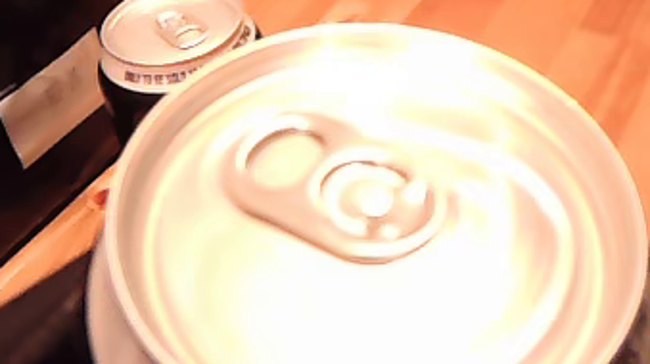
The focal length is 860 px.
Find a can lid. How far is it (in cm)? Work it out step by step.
Position in the image: (173, 23)
Edges: (103, 41), (242, 6)
Apparent size = √((242 - 103)² + (41 - 6)²) = 143 px
Actual size ≈ 5.3 cm
Distance = focal length × actual size / apparent size = 860 × 5.3 / 143 = 31.9 cm
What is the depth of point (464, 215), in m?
0.086
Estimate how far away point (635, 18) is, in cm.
48.8
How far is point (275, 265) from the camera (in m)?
0.082
